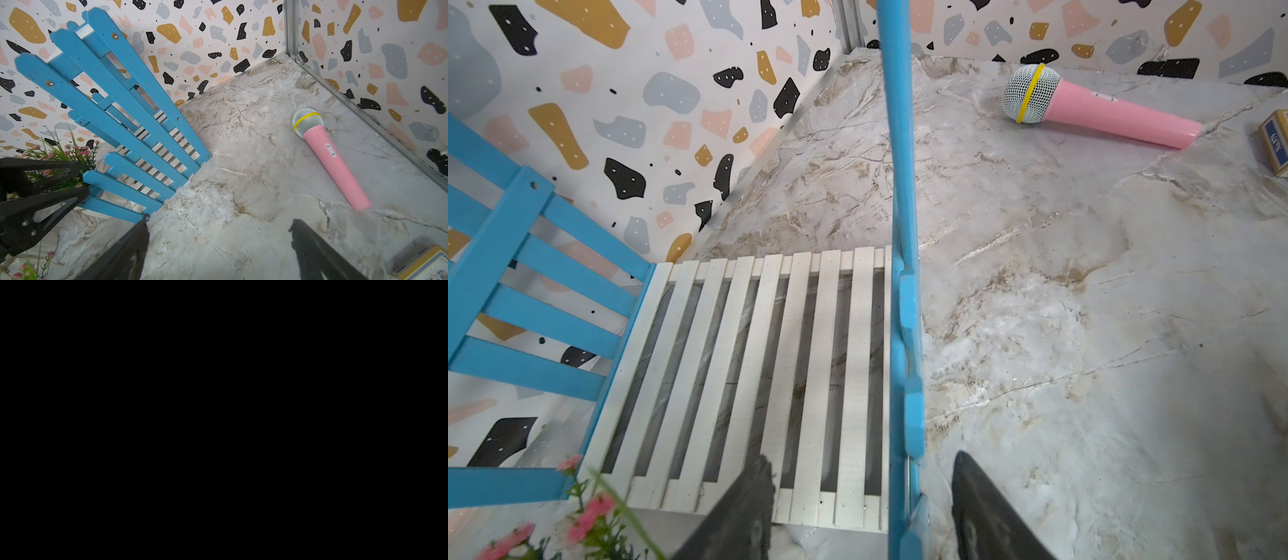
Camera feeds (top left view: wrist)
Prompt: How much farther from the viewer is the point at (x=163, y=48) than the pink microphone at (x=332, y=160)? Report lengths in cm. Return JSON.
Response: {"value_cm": 20.9}

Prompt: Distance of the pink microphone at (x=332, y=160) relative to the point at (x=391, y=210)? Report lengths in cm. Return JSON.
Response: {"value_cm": 9.1}

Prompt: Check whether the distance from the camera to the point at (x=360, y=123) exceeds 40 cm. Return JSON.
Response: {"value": false}

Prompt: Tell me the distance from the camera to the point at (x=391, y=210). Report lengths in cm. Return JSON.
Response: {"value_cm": 21.7}

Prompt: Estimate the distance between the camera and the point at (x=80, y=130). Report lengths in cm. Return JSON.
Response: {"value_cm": 59.6}

